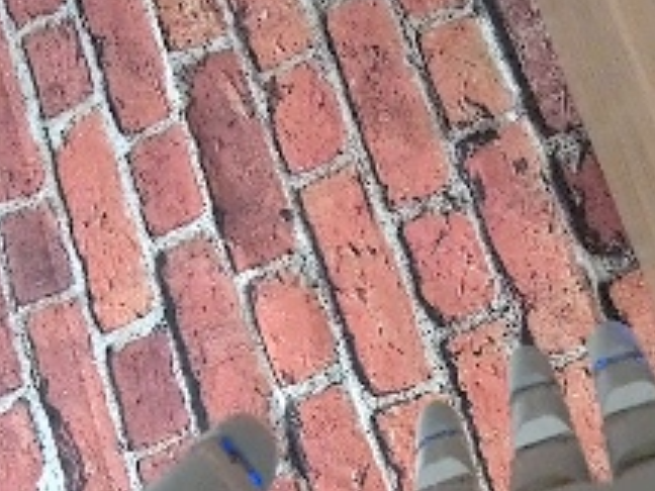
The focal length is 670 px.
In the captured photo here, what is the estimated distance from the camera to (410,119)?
56.2cm

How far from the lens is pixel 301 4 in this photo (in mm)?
614

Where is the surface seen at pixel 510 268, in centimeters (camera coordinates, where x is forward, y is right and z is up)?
(51.3, 14.6, -1.7)

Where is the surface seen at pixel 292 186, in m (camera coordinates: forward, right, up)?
(0.580, -0.024, 0.043)

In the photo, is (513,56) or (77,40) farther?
(77,40)

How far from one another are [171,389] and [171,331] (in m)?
0.04

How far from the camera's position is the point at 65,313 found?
615 millimetres

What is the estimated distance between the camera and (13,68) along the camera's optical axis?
0.69 m

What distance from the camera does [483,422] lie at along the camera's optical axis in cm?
49.5

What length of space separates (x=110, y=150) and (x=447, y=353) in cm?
34.0

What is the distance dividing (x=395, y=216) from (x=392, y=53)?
0.13 m

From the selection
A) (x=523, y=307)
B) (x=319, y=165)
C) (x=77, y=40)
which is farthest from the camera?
(x=77, y=40)

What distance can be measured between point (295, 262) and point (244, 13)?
0.21 metres

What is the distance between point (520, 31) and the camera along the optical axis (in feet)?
1.81

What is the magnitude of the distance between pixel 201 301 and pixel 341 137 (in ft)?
0.56

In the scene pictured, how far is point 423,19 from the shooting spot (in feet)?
1.90

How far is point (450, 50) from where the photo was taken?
56.6 centimetres

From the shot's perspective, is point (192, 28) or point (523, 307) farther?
point (192, 28)

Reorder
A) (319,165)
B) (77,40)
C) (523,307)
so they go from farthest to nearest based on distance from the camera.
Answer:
(77,40) → (319,165) → (523,307)

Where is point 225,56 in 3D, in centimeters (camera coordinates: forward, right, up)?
(62.4, -8.2, 14.7)

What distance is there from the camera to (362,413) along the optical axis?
0.52 meters

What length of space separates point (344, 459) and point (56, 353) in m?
0.27
